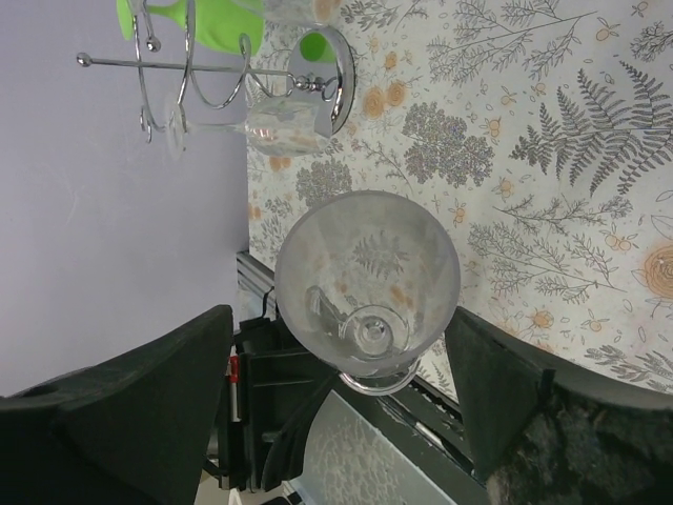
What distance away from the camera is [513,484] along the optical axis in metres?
0.085

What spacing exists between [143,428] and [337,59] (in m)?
0.551

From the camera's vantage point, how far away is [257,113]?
1.537ft

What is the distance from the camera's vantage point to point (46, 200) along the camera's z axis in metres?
0.723

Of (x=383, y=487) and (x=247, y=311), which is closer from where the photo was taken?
(x=383, y=487)

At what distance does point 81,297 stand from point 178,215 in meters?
0.247

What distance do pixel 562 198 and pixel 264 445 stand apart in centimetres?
32.2

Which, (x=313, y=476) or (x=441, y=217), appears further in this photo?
(x=313, y=476)

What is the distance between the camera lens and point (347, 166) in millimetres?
592

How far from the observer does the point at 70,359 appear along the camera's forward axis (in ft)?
2.746

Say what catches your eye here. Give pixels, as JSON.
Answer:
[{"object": "clear wine glass", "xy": [368, 268]}]

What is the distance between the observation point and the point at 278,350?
32.4cm

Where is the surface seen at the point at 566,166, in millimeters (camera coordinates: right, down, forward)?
(195, -78, 353)

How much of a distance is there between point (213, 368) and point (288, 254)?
4.0 cm

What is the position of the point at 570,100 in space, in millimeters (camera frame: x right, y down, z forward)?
(192, -131, 340)

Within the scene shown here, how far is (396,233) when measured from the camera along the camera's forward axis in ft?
0.409

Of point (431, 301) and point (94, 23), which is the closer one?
point (431, 301)

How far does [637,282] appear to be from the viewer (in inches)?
12.81
